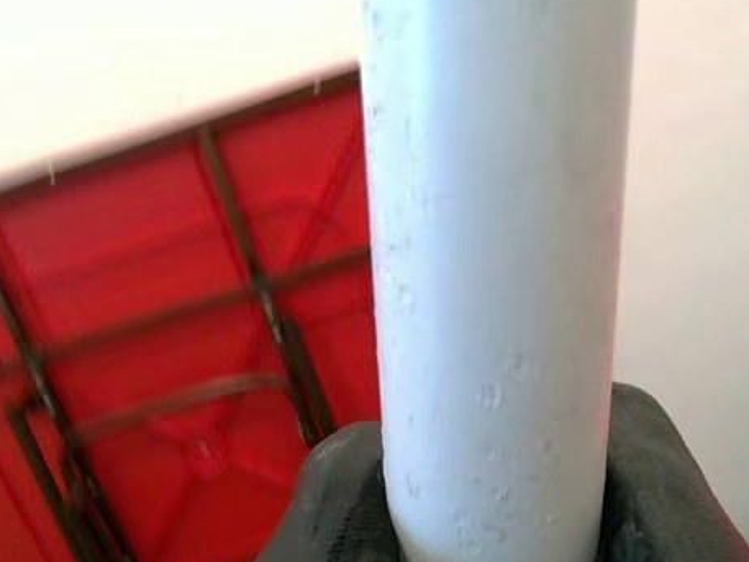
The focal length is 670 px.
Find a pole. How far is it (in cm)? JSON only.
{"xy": [495, 74], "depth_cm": 5.9}
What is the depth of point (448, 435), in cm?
6.0
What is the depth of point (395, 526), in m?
0.07
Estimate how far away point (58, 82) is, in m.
0.83
